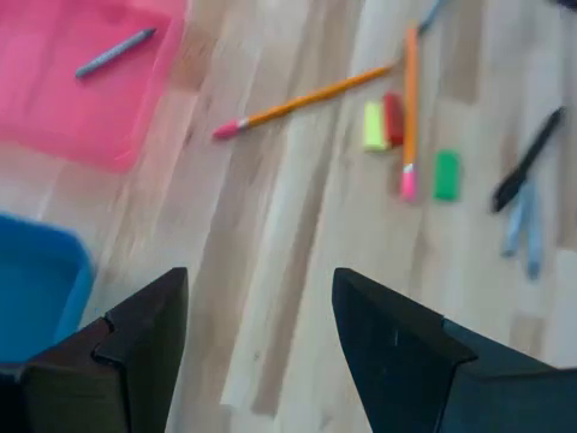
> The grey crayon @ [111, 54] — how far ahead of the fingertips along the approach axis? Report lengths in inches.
I'd say 11 in.
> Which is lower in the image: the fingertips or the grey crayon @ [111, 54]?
The fingertips are lower in the image.
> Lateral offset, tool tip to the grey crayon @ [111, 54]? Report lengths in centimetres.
Roughly 12 cm left.
